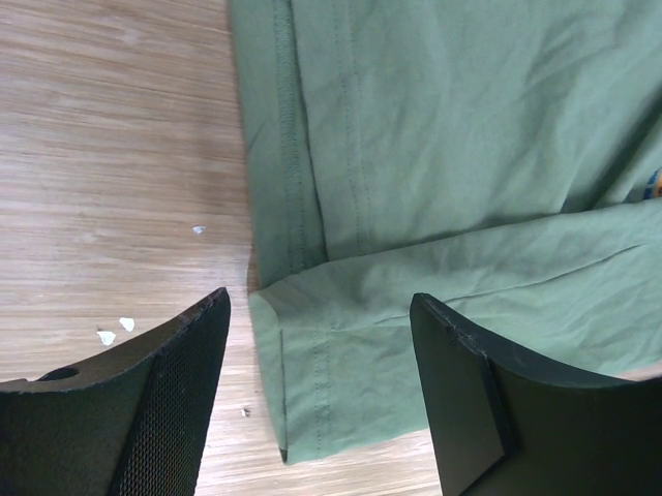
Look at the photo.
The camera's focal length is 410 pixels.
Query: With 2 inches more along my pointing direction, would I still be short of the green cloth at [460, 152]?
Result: yep
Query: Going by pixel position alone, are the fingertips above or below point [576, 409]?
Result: above
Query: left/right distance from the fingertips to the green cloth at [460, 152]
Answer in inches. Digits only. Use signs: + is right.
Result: 2.5
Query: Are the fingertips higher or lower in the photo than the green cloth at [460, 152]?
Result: lower
